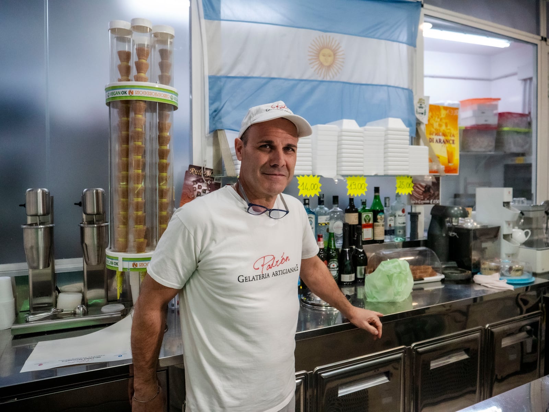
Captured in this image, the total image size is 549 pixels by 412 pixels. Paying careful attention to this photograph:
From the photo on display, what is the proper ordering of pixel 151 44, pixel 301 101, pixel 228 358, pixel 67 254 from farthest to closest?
pixel 301 101
pixel 67 254
pixel 151 44
pixel 228 358

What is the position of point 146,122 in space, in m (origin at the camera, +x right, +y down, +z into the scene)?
(-0.55, -0.36, 1.64)

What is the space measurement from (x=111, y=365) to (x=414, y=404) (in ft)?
4.78

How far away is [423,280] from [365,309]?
2.69 ft

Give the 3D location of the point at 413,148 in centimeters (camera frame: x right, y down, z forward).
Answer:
(87, -36, 236)

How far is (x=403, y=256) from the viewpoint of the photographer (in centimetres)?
243

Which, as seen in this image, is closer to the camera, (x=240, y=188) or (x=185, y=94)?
(x=240, y=188)

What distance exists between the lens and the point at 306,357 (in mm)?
1647

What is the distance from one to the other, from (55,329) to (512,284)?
2.53 metres

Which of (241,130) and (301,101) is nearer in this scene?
(241,130)

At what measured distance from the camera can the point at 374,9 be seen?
255 centimetres

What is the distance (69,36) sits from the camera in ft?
6.40

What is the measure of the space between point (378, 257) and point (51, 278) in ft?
5.88

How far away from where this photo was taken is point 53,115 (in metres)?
1.93

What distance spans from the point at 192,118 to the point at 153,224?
0.77 m

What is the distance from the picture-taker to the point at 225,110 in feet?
7.05

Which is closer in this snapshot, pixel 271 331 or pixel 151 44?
pixel 271 331

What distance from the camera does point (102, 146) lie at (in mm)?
2016

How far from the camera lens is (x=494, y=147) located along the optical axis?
11.0ft

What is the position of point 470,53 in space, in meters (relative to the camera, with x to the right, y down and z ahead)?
(1.90, -1.48, 3.65)

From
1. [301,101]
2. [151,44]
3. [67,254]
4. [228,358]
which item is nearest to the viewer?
[228,358]

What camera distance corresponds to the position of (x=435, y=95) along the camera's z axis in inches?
141

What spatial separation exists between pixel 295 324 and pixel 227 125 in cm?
123
